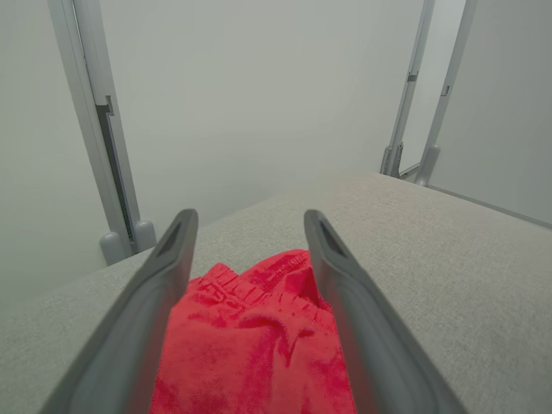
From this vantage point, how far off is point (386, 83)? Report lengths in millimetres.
Point (386, 83) appears at a camera distance of 957 mm.
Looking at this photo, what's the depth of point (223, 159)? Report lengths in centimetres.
Point (223, 159) is at a depth of 65.3 cm.
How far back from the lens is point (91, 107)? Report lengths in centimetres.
Point (91, 107) is at a depth of 43.9 cm.
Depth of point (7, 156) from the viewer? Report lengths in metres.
The camera sees point (7, 156) at a depth of 0.386 m.
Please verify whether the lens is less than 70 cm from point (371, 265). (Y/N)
Y.
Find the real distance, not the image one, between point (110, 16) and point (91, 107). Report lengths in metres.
Going straight from point (110, 16) to point (91, 107) covers 0.143 m.
